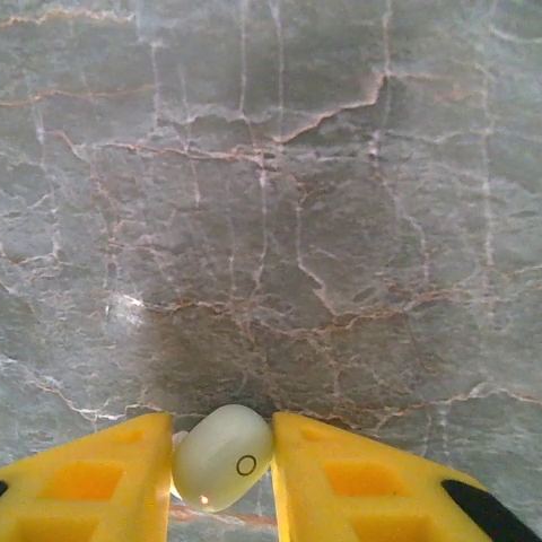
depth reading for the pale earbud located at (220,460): 0.08 m
